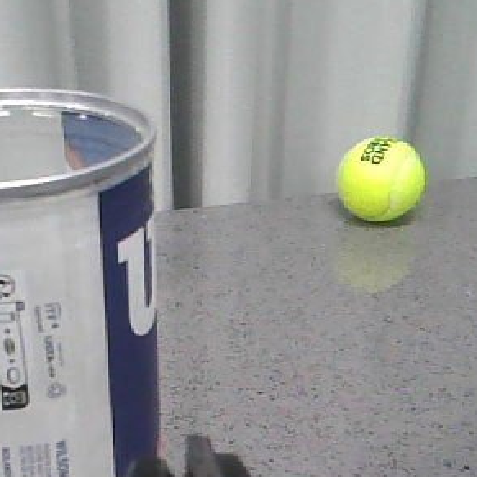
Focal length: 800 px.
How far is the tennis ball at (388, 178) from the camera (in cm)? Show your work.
True size ≈ 6.7 cm
Opposite edges: (336, 178), (425, 178)
Size in pixels = 425 - 336 = 89 px
Depth = focal length × true size / size in pixels = 800 × 6.7 / 89 = 60.2 cm
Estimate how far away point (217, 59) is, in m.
0.638
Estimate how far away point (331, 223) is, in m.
0.653
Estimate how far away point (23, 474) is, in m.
0.201
